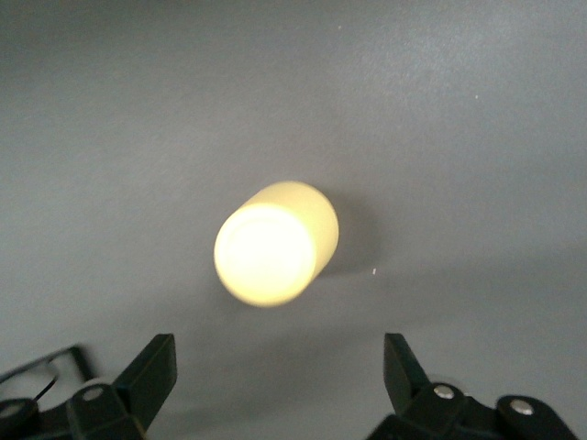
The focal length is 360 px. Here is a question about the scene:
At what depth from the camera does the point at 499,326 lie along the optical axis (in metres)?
0.266

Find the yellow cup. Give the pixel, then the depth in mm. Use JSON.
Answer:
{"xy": [275, 247], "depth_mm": 186}

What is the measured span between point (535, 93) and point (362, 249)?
16.1 cm

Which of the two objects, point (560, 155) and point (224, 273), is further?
point (560, 155)

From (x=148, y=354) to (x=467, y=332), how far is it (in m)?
0.234

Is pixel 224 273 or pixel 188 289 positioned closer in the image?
pixel 224 273

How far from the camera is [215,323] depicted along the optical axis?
11.39 inches

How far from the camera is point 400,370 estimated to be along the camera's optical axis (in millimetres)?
123

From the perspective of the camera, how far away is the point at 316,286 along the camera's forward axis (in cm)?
27.7

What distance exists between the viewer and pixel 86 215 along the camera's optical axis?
28.8 centimetres

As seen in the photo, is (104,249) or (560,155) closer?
(560,155)

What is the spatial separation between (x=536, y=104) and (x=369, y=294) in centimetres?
17.8

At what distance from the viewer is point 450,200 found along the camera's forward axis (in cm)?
25.8

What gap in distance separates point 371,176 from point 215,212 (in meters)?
0.123

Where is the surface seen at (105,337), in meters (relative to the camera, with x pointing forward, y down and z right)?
(0.301, 0.100, -0.163)

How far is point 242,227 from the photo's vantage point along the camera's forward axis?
0.186 metres

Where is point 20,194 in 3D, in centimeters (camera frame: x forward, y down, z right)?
(29.2, -2.2, -22.9)

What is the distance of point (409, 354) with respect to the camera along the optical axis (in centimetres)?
13.0
